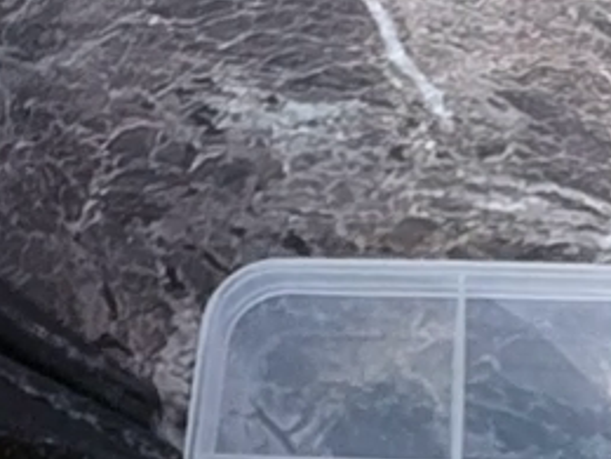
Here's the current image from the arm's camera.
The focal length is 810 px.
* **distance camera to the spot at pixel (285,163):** 13.9 cm.
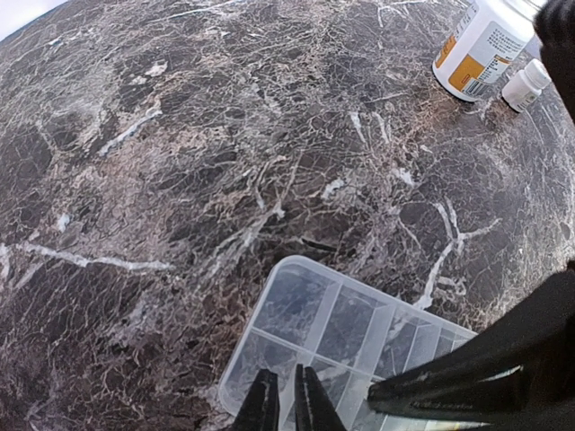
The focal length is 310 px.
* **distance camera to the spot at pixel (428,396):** 8.1 cm.
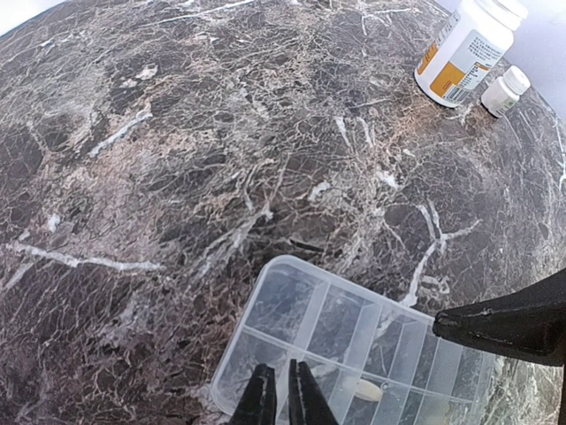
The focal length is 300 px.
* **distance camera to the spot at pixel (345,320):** 13.1 cm.
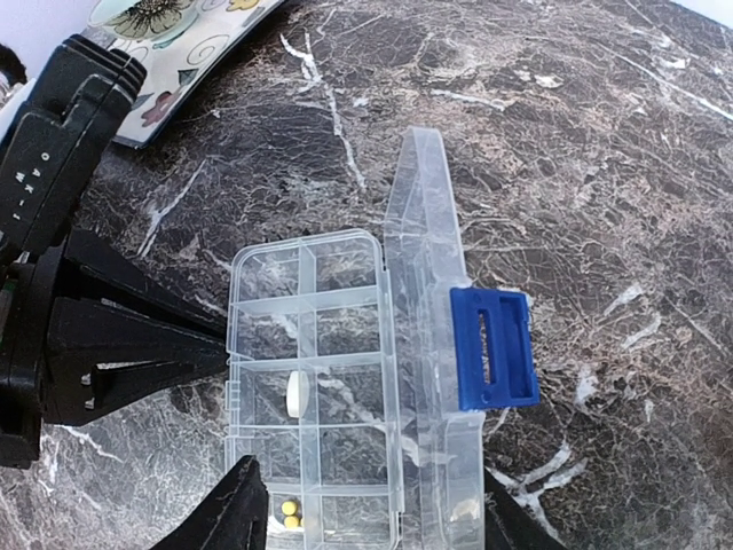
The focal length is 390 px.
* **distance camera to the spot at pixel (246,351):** 15.9 cm.
